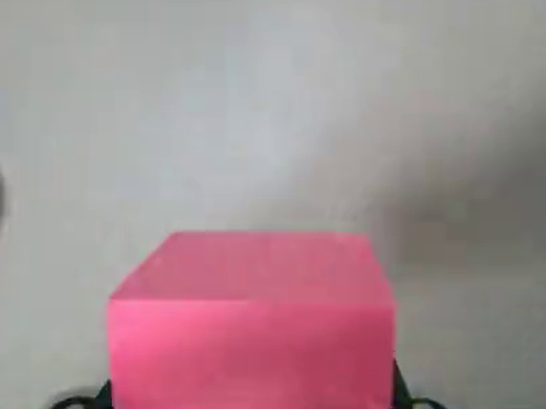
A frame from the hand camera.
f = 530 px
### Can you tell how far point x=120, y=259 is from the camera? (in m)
~0.327 metres.

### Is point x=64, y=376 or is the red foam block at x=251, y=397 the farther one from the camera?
Point x=64, y=376.

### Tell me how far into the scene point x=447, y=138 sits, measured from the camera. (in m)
~0.252 metres.

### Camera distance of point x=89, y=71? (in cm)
~30.5 centimetres.

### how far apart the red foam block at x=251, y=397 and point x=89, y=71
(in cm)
~24.7 centimetres.

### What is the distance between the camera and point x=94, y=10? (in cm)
~29.5 centimetres.

